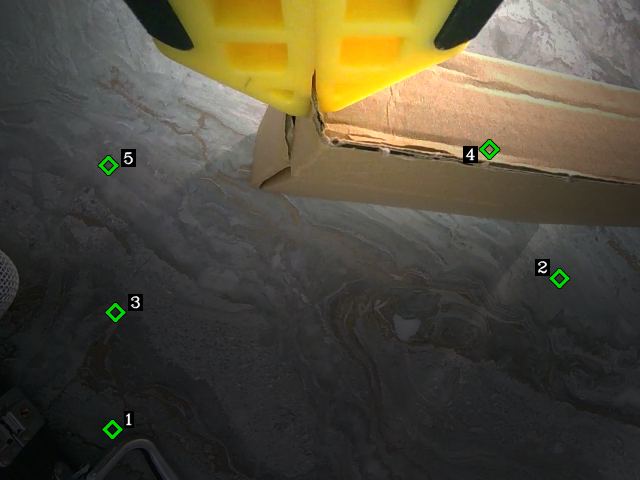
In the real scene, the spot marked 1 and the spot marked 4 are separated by 10.2 inches, point to point.
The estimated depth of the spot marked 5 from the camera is 8.8 inches.
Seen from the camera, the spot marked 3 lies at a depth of 9.2 inches.
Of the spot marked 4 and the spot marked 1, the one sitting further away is the spot marked 1.
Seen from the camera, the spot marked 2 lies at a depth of 12.0 inches.
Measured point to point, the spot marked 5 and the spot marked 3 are 3.4 inches apart.
